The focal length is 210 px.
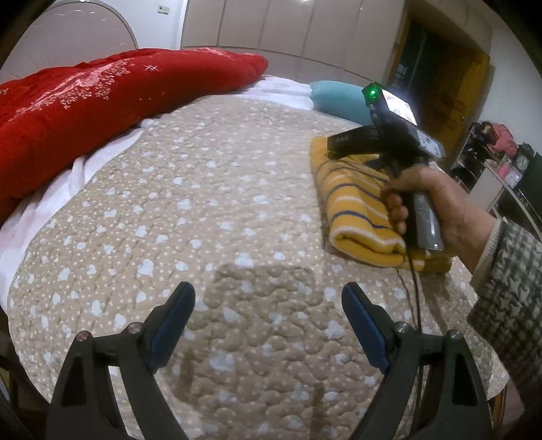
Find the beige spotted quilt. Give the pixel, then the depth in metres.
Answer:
(203, 203), 0.238 metres

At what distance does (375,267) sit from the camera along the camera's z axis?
213 millimetres

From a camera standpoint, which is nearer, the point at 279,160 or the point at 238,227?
the point at 238,227

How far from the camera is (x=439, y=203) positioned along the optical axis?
0.161m

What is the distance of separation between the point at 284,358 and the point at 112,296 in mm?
150

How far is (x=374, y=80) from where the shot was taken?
1.510 meters

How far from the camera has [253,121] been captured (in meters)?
0.449

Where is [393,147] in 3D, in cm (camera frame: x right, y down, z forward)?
(13.8, -8.7, 18.5)

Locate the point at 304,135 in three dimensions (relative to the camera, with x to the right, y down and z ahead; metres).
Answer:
(0.086, -0.212, 0.450)

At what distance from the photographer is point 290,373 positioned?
12.6cm

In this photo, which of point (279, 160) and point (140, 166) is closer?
point (140, 166)

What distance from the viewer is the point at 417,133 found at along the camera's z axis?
16.0 cm

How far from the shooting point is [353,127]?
0.548 meters

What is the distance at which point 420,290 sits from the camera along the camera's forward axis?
196 mm

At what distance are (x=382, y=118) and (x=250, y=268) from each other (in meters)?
0.221

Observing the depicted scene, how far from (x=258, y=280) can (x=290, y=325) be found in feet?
0.163

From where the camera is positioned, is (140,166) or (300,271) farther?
(140,166)

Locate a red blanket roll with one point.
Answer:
[85,102]

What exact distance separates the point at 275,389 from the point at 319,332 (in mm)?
61
